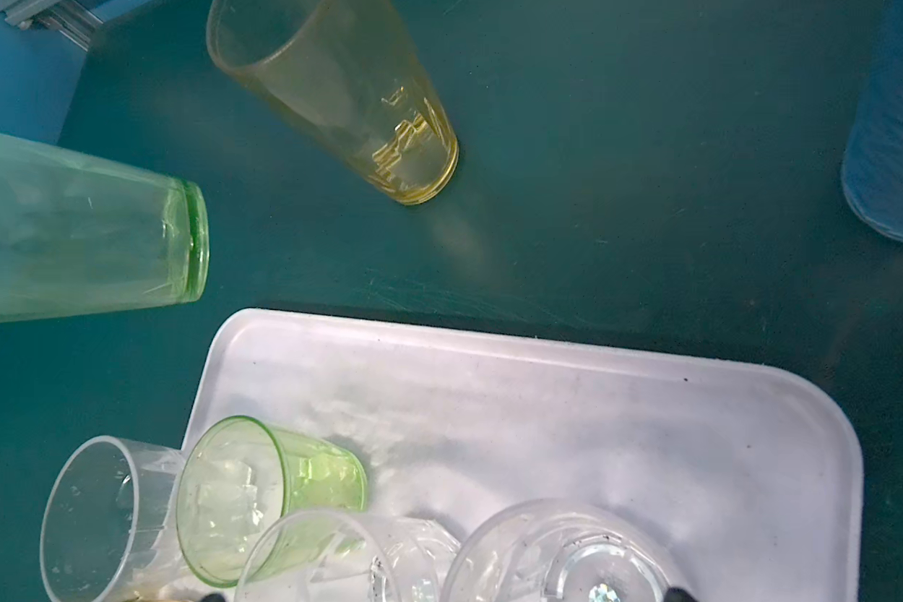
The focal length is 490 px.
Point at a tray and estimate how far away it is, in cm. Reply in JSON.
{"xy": [717, 450], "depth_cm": 21.4}
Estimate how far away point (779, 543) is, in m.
0.20
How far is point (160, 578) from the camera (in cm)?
26.9
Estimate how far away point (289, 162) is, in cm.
39.4
